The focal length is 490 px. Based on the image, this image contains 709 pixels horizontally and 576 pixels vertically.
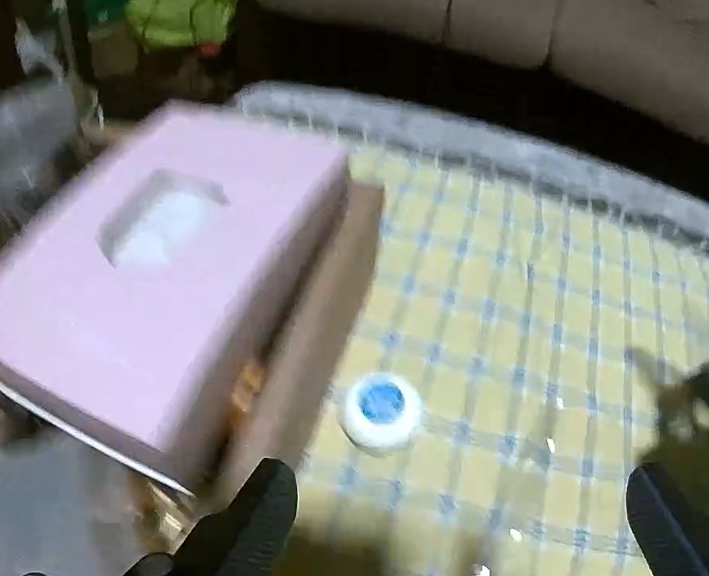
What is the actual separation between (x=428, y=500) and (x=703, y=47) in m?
1.144

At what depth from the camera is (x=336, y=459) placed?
0.860 feet

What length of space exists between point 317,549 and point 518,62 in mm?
857

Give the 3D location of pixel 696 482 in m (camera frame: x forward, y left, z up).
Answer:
(0.248, -0.224, -0.129)

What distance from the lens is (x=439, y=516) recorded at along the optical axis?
24.2 cm

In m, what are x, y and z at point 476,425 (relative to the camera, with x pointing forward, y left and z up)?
(0.276, -0.071, -0.081)

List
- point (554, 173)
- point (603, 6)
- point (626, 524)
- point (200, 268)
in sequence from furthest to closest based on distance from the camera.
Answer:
1. point (603, 6)
2. point (554, 173)
3. point (626, 524)
4. point (200, 268)

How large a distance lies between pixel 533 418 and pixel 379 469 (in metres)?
0.102

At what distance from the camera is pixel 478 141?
1.488 feet

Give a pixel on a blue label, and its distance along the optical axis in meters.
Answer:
[379,410], 0.266 meters

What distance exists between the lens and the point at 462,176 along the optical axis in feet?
1.358

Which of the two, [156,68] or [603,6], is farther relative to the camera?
[156,68]

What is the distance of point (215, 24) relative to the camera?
3.388 feet

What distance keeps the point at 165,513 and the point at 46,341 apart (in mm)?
108

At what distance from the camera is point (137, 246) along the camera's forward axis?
18.3cm

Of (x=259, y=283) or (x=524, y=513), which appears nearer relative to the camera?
(x=259, y=283)

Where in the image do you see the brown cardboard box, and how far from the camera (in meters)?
(314, 333), 0.207 meters

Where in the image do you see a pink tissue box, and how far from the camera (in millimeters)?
(148, 278), 172 millimeters

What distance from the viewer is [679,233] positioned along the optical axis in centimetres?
39.7

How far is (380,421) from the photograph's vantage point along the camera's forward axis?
26.1cm
